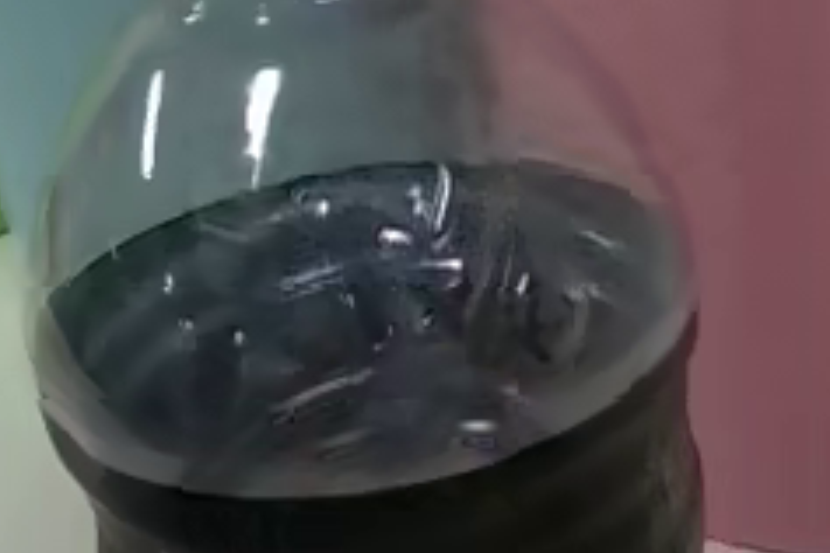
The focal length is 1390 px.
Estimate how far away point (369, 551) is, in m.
0.120
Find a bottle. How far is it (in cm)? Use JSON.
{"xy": [365, 372], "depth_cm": 11.8}
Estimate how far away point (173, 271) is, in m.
0.121
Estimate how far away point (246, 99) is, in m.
0.118
